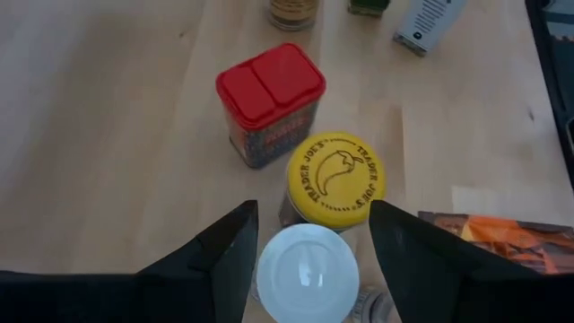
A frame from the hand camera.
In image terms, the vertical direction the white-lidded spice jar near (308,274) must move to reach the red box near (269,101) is up.
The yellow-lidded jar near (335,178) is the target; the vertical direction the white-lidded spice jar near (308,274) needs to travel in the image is up.
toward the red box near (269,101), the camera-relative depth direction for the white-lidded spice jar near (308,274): farther
